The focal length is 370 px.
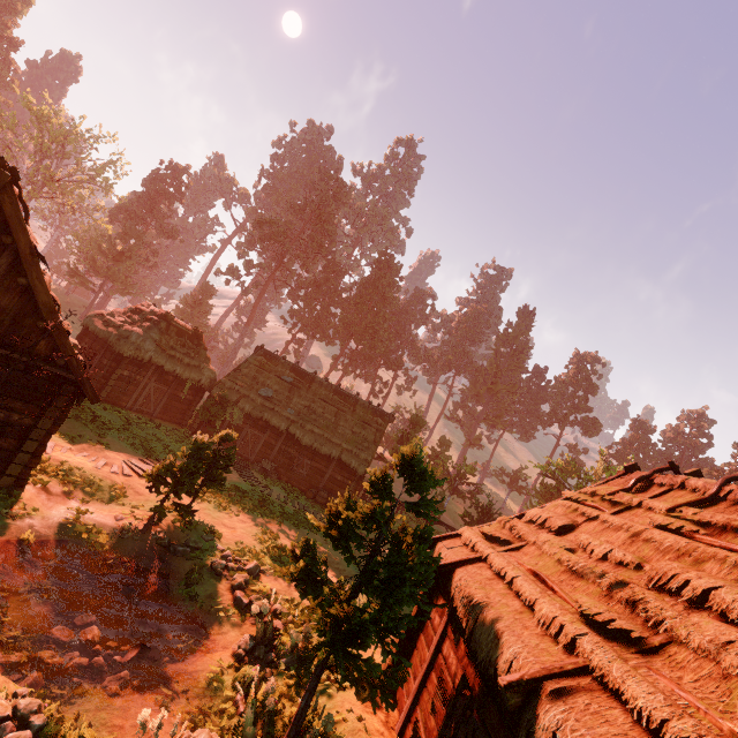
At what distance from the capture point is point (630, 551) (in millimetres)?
6715

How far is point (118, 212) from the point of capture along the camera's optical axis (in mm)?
49219

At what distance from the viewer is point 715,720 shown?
333 cm

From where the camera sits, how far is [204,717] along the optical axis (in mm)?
7500

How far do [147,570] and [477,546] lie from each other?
9.79 m

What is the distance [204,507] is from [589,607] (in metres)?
15.0

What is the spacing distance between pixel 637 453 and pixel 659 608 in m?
70.0

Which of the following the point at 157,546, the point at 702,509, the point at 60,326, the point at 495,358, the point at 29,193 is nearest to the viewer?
the point at 702,509

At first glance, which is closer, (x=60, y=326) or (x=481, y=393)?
(x=60, y=326)

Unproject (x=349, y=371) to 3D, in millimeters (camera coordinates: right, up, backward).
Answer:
(-3086, -468, -59844)

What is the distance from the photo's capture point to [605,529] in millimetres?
7766

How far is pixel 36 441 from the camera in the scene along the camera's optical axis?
1091cm

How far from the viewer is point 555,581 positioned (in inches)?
259

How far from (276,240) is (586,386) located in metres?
54.0

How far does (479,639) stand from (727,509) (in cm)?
549

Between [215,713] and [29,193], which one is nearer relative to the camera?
[215,713]

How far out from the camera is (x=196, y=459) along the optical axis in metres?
12.9

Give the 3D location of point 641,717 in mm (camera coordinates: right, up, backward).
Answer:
(2643, -3381, -3576)

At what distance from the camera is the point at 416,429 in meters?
38.4

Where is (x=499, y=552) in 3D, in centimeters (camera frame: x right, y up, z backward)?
(296, -416, -835)

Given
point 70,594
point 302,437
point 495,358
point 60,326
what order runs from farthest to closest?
1. point 495,358
2. point 302,437
3. point 60,326
4. point 70,594

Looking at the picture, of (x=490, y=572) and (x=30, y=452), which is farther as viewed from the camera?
(x=30, y=452)

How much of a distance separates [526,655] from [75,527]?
39.9 ft
